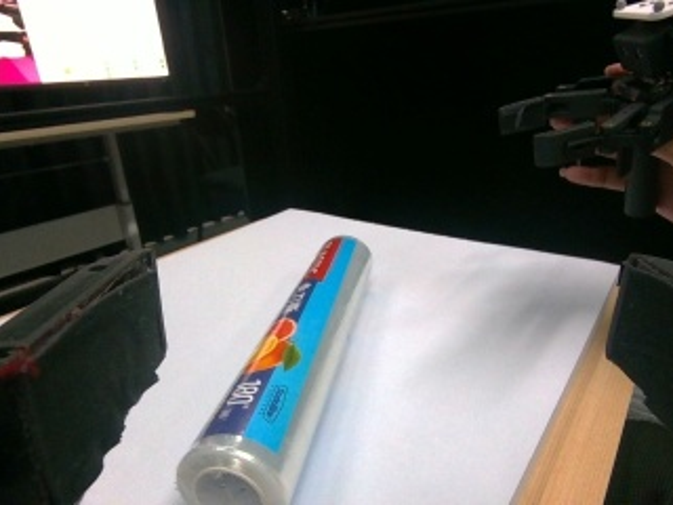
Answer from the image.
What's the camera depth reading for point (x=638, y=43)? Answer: 31.2cm
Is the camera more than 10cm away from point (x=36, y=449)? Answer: no
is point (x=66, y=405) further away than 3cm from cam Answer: yes
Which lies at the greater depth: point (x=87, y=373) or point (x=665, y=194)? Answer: point (x=665, y=194)
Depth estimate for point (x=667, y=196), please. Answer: 37.3cm
